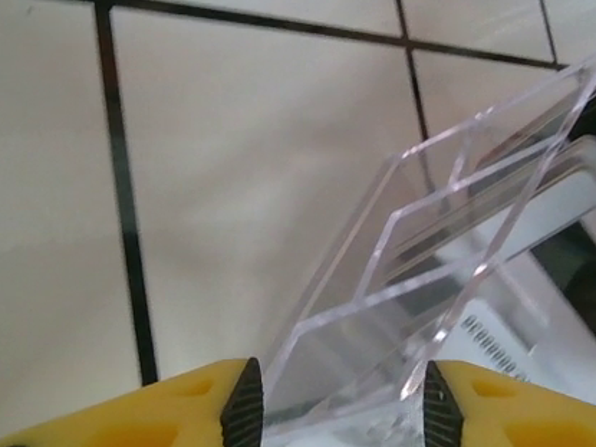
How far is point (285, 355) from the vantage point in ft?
0.45

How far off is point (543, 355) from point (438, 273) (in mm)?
29

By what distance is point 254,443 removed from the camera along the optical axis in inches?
3.71

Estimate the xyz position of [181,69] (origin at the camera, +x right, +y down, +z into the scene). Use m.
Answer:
(-0.027, -0.036, 0.134)

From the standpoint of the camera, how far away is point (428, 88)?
0.614 feet

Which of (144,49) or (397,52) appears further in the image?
(397,52)

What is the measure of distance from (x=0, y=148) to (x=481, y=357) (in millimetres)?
102

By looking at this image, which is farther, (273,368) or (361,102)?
(361,102)

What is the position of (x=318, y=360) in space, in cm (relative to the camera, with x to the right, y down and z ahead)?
(0.5, 3.0, 12.9)

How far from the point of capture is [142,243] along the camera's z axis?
0.12 meters

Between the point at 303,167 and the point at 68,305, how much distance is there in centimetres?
6.7

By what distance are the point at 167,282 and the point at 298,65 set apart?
0.07 m

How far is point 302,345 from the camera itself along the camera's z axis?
13.6cm

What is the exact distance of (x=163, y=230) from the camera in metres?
0.13

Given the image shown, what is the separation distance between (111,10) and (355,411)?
0.331ft

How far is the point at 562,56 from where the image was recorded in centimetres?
24.8

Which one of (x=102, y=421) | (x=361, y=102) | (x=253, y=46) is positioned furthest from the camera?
(x=361, y=102)

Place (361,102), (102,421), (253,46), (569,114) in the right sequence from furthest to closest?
(361,102) > (253,46) > (569,114) > (102,421)

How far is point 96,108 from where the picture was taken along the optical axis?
0.12 m

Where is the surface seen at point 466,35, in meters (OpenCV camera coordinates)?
(0.063, -0.071, 0.205)

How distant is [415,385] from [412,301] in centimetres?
1.6

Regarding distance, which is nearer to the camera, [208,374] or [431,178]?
[208,374]

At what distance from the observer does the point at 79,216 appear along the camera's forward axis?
0.12 meters
